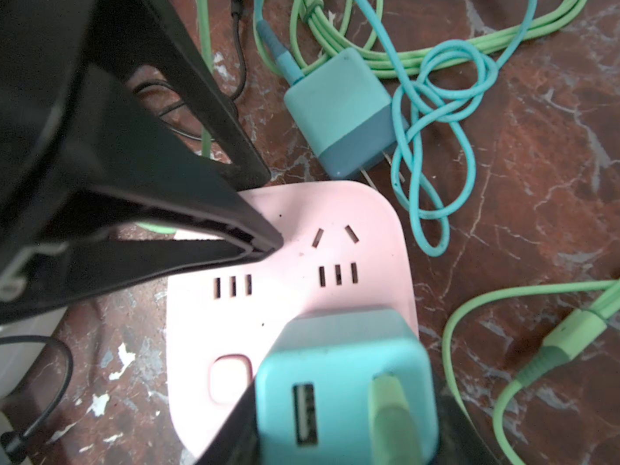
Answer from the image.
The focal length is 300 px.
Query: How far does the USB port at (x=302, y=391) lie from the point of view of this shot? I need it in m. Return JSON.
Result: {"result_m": 0.067}
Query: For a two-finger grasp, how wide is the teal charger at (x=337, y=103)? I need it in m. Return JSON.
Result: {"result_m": 0.040}
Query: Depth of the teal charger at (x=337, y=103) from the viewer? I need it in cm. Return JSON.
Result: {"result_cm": 13.0}
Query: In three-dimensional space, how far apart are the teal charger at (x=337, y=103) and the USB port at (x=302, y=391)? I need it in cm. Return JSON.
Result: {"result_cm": 10.3}
